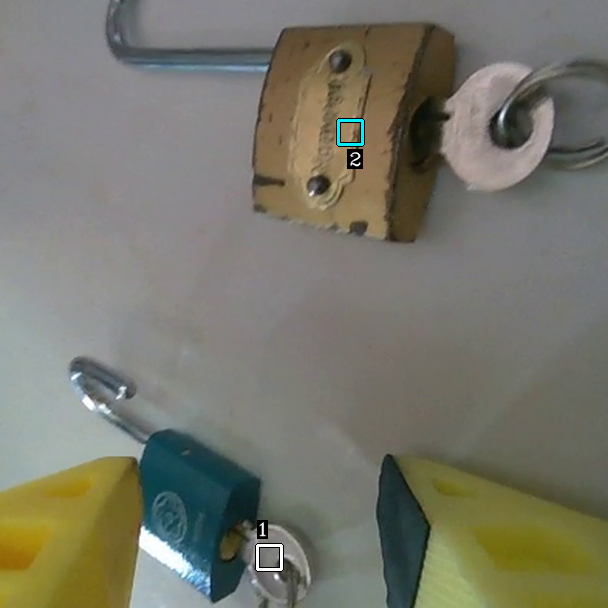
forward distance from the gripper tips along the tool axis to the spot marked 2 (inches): 0.6
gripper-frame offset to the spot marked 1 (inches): right: 0.1, down: 1.1 and forward: 0.4
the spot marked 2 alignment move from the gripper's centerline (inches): right: 0.5 and up: 2.0
